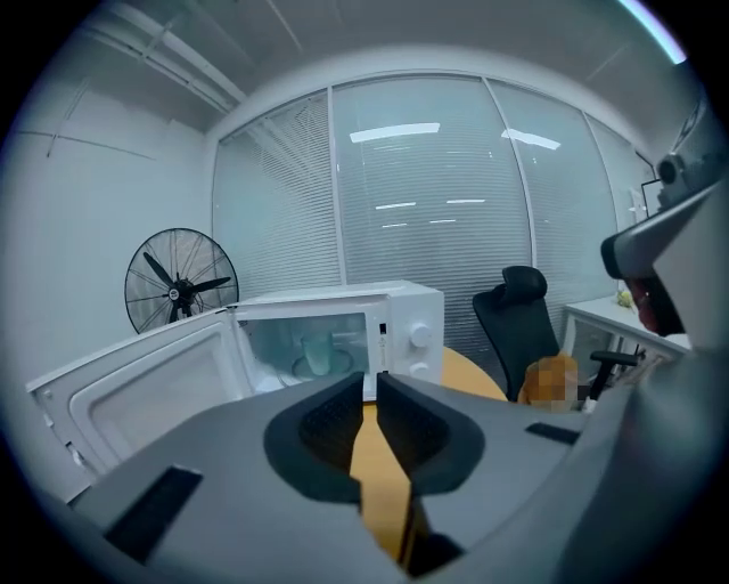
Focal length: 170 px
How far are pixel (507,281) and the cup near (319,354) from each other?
746 mm
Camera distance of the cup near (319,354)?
392 mm
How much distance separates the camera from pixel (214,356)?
249 mm
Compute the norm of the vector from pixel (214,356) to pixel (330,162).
1074 mm
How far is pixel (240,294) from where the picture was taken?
1089 mm
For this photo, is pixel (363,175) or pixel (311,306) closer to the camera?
pixel (311,306)
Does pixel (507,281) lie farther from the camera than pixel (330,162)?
no
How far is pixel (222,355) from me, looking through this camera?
269 mm
